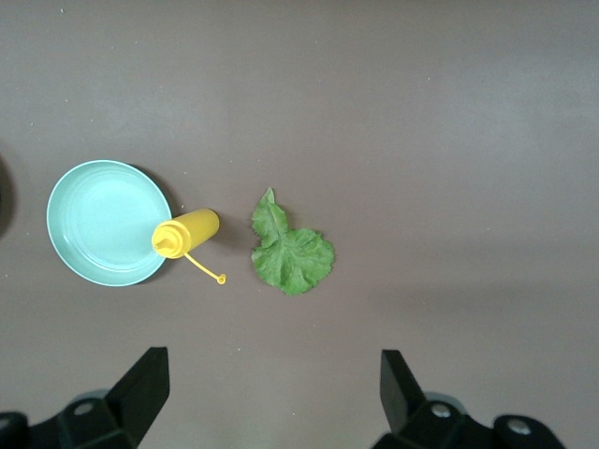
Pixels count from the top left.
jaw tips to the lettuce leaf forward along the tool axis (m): 0.407
